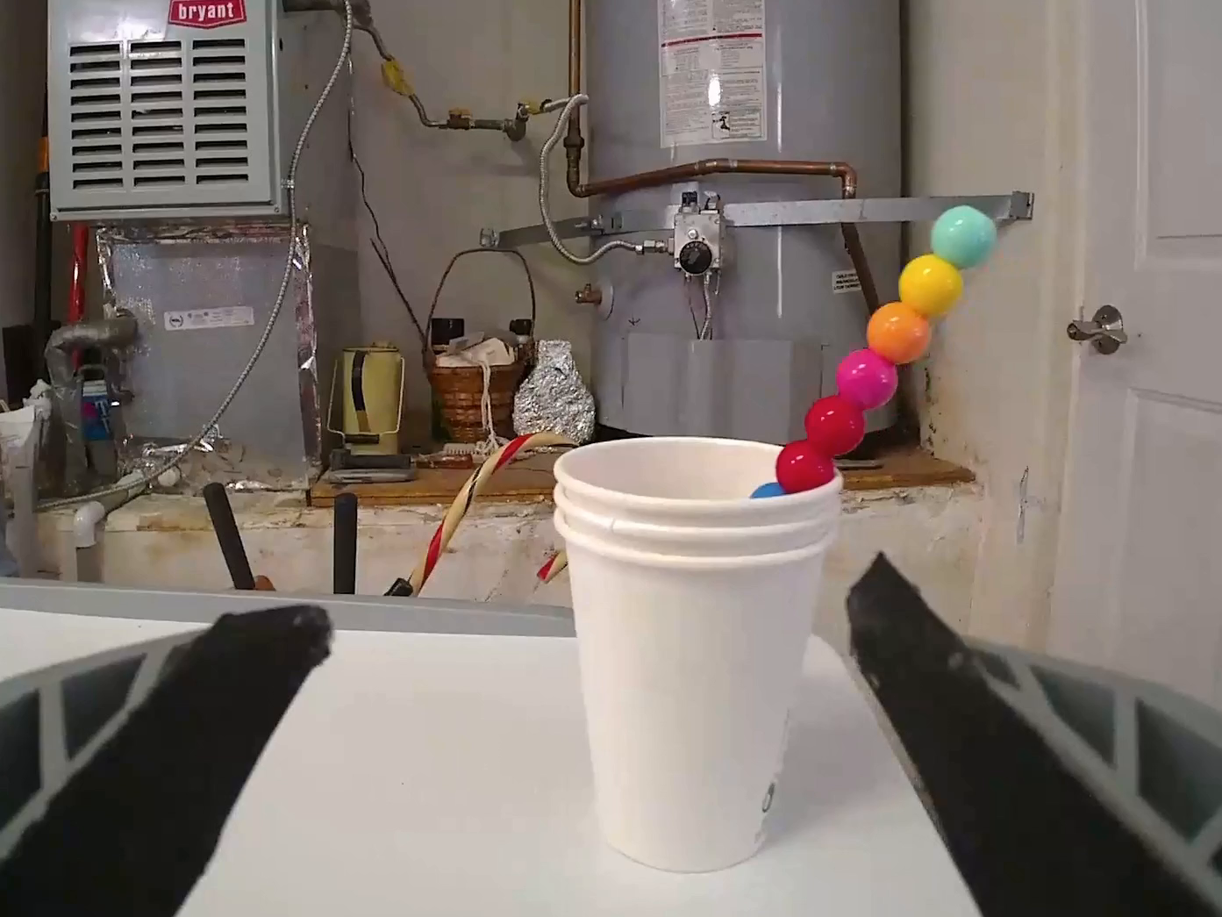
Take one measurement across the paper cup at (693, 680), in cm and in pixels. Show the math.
Real size ≈ 14.1 cm
Edges: (689, 871), (699, 438)
Size in the image = √((699 − 689)² + (871 − 438)²) = 433 px
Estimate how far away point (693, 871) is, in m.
0.258
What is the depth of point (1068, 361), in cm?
126.0
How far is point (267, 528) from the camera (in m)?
1.288
